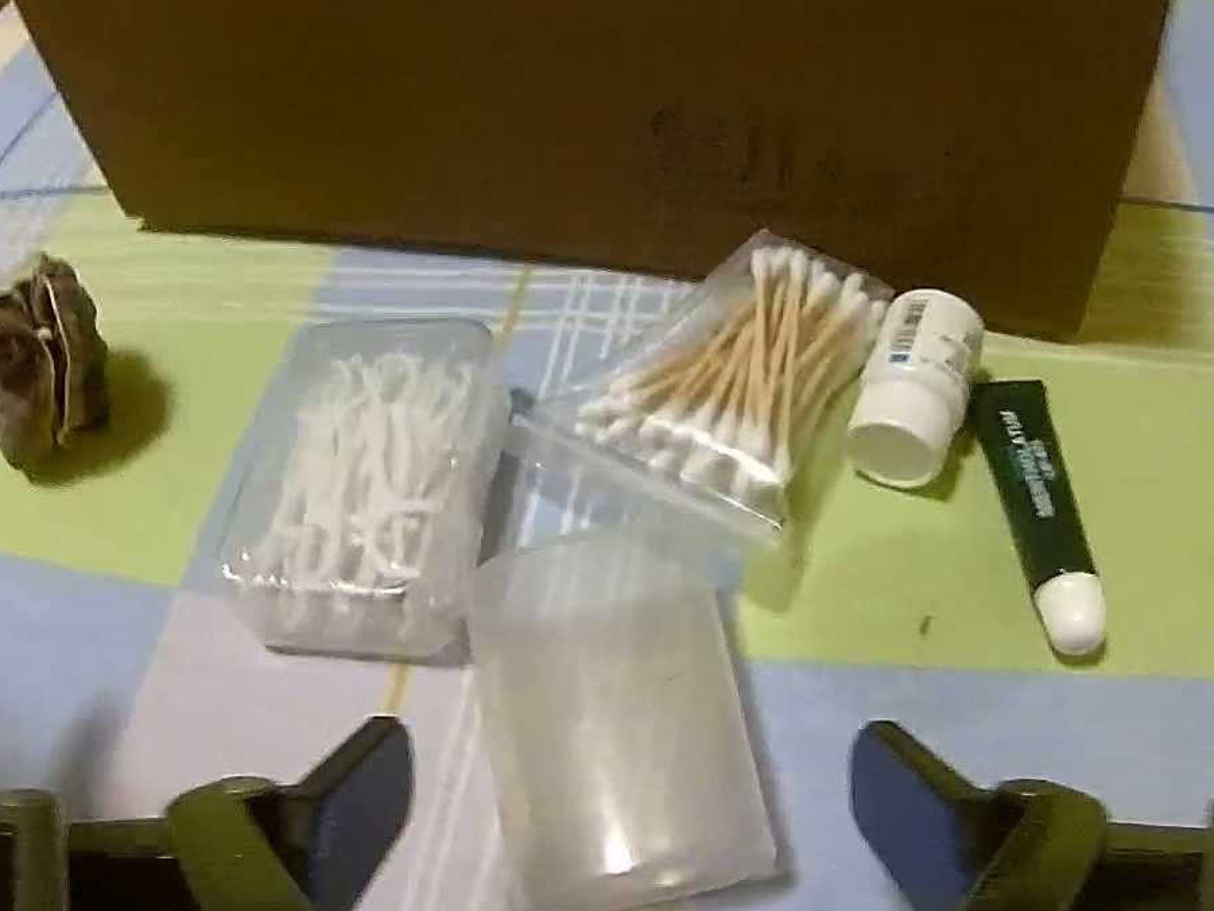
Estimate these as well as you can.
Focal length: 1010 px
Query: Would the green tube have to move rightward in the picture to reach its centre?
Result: No
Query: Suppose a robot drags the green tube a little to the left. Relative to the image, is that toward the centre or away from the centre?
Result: Toward the centre
